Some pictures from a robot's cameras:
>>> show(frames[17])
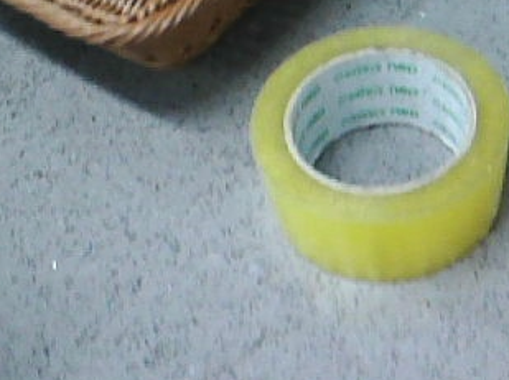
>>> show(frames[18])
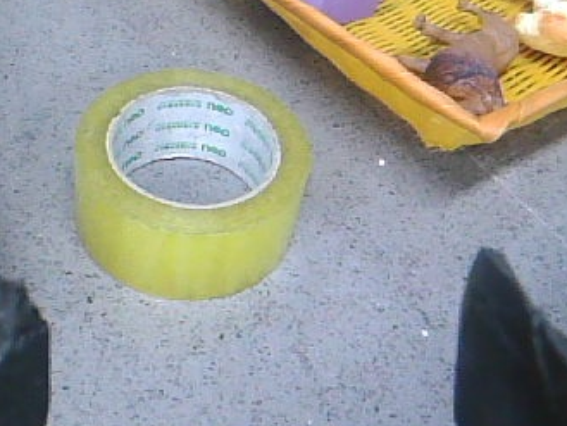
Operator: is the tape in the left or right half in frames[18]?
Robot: left
